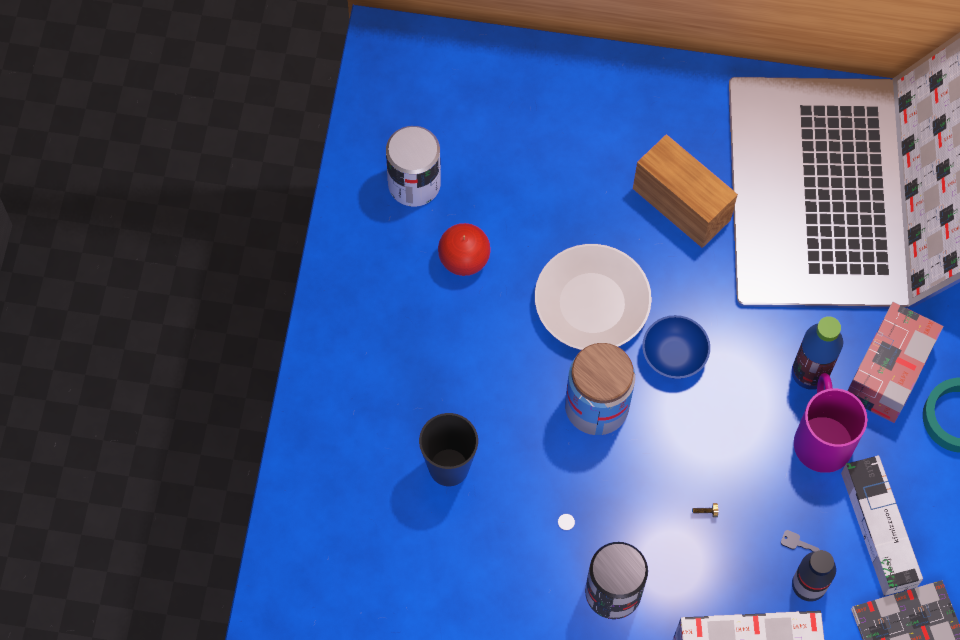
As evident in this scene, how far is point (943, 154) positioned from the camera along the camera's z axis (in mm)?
2934

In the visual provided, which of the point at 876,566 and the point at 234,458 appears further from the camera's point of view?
the point at 234,458

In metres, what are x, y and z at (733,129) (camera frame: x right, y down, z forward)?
(0.360, -0.271, 3.042)

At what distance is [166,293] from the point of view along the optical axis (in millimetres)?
3677

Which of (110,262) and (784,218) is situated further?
(110,262)

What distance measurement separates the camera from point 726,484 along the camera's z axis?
285.1cm

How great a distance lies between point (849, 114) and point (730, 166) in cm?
18.9

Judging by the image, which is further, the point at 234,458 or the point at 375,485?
the point at 234,458

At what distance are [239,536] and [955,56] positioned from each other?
1.390 meters

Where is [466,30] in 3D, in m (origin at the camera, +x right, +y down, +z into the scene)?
(-0.020, -0.421, 3.114)

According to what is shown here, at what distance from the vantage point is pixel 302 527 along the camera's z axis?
2.822 metres

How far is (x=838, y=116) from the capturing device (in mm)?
3052

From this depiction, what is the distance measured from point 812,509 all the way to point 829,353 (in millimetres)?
213

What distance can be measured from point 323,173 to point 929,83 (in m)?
0.859

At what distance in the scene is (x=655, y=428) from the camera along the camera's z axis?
113.40 inches

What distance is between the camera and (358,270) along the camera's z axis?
9.729 ft

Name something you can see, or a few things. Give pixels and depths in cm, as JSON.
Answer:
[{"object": "cup", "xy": [448, 447], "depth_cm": 285.6}, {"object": "bottle", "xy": [817, 352], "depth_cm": 279.6}]

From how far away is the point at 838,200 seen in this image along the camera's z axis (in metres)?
3.001
